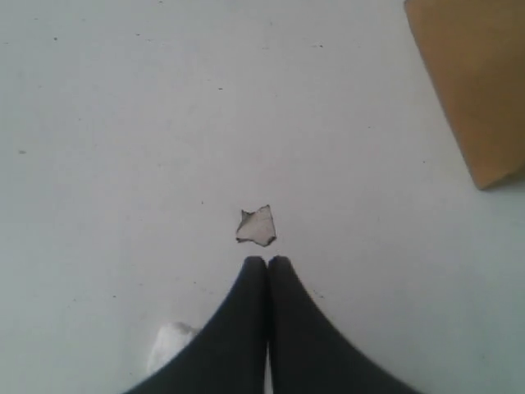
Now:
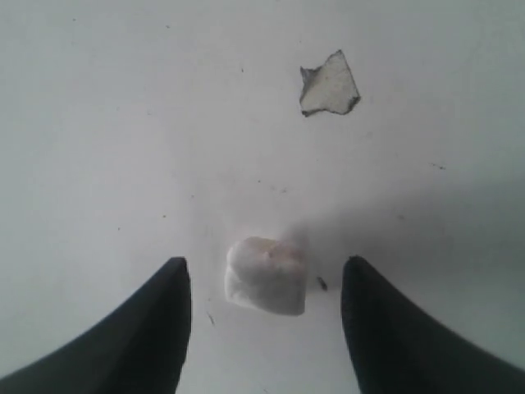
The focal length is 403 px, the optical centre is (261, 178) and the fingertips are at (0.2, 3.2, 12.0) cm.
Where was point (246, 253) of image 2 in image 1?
[175, 329]
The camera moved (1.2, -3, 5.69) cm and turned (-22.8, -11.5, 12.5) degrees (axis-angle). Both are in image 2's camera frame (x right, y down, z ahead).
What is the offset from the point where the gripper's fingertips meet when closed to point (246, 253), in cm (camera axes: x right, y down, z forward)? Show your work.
In image 1: (175, 329)
Lens distortion: small
With the camera's turn undone = (175, 329) rotated by (22.8, 11.5, -12.5) degrees = (275, 167)
Shift in y = 167 - 253 = -86 px
Pixels from centre = 167 - 178 = -11 px
Depth = (focal length * move down - pixels from centre * move ahead) / shift = (403 * (-3) - (-11) * 5.69) / (-86) = (-1209 - (-62.59)) / (-86) = -1146.41 / (-86) = 13.3 cm
Right of the camera = (x - centre x) * depth / focal length = (246 - 261) * 13.3 / 403 = -0.5 cm
Down from the camera = (y - centre y) * depth / focal length = (253 - 178) * 13.3 / 403 = 2.5 cm
From the fingertips = (right, down, depth) - fingertips = (-0.5, 2.5, 13.3) - (0.2, 3.2, 12.0) = (-0.7, -0.7, 1.3) cm
If I closed now, would that point be between the fingertips? no
